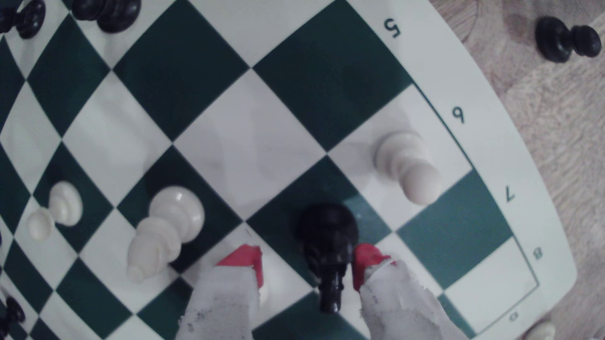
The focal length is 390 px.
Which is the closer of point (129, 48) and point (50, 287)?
point (129, 48)

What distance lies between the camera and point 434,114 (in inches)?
5.01

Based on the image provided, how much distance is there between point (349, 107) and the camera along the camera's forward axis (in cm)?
12.7

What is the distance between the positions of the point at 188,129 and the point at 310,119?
0.140ft

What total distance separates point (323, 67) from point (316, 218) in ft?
0.166

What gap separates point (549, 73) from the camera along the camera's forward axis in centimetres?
12.1

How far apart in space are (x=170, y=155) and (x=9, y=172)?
4.09 inches

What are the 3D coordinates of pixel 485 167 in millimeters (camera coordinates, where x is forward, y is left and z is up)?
(133, -62, 4)

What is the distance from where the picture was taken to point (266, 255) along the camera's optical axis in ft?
0.467

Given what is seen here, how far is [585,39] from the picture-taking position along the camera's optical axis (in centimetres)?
9.0

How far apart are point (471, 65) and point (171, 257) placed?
0.119 metres

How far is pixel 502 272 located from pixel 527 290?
2.3 cm

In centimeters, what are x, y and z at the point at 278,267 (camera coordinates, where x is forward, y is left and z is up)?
(14.4, 1.5, -3.4)

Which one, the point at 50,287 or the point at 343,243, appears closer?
the point at 343,243

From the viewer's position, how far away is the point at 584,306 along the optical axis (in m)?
0.157

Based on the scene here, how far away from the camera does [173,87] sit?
0.124 meters

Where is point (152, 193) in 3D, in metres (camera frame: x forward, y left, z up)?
(0.135, 0.062, -0.006)

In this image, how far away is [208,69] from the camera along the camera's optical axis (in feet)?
0.401

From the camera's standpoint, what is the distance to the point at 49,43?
4.53 inches

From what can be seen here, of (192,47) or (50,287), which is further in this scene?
(50,287)

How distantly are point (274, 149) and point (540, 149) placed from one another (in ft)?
0.339
